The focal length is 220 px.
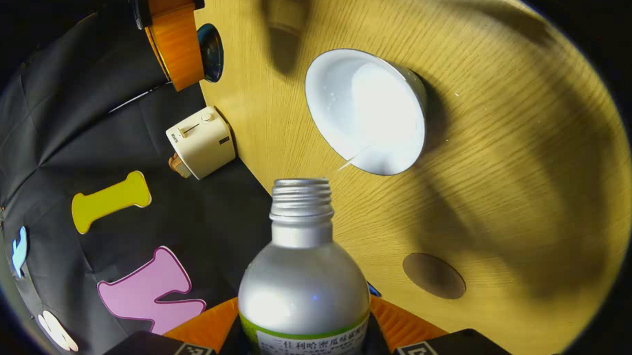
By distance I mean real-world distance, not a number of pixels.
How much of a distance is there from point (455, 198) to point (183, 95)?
0.782 m

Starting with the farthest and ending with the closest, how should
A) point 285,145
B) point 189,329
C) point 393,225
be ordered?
point 285,145 > point 393,225 > point 189,329

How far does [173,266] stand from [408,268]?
0.405 m

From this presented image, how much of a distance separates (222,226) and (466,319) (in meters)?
0.486

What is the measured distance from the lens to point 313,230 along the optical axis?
83 mm

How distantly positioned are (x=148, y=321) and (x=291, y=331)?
396 mm

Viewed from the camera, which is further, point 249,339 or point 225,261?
point 225,261

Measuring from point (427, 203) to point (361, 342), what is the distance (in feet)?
0.436

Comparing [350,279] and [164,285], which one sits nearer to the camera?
[350,279]

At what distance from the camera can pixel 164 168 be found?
0.484m

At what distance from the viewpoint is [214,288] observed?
0.324 metres

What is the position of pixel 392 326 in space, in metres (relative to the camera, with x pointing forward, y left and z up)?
(0.074, -0.037, -0.076)

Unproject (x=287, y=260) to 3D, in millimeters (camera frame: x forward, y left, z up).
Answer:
(78, 11, -36)

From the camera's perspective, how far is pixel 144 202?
15.55 inches

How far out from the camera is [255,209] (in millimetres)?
472

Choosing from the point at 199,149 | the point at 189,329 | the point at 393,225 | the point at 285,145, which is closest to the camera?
the point at 189,329

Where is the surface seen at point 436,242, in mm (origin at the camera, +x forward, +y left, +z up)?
(180, -117, -67)

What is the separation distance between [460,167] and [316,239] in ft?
0.353

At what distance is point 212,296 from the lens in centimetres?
31.0

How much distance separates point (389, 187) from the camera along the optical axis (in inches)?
7.56

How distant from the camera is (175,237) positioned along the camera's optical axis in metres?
0.367

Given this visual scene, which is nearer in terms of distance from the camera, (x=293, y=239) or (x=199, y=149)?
(x=293, y=239)

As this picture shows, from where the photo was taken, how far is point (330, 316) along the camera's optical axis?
0.065m
